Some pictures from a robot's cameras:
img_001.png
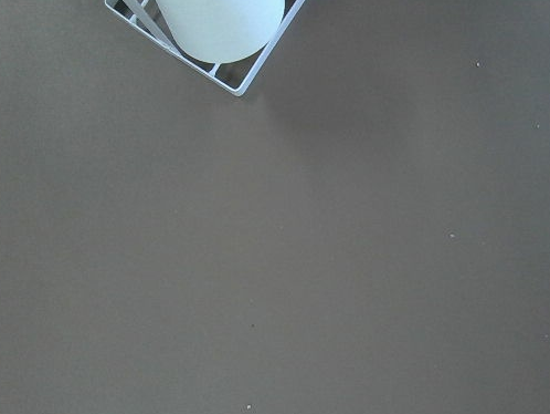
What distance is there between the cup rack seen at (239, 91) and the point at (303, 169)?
3.1 in.
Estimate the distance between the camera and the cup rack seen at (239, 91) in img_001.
15.8 in.
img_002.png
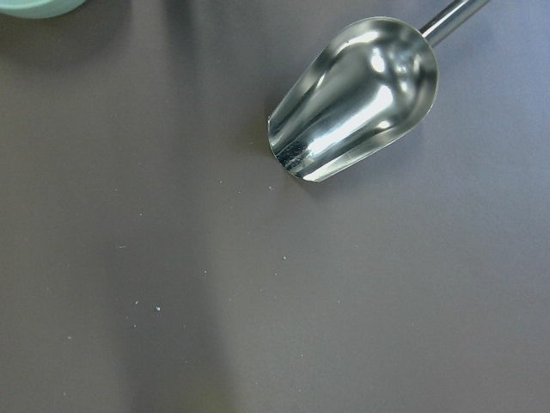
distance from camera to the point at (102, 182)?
13.6 in.
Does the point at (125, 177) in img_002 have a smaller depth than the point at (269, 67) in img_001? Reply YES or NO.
YES.
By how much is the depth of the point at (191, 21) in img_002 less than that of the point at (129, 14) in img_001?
2.8 in.
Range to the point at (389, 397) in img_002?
13.8 in.
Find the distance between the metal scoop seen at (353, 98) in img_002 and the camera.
13.0 in.
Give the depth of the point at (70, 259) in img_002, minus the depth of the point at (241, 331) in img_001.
-2.1 in.
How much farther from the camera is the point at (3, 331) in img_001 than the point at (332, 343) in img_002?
2.7 in.
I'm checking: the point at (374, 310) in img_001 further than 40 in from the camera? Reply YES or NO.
NO.
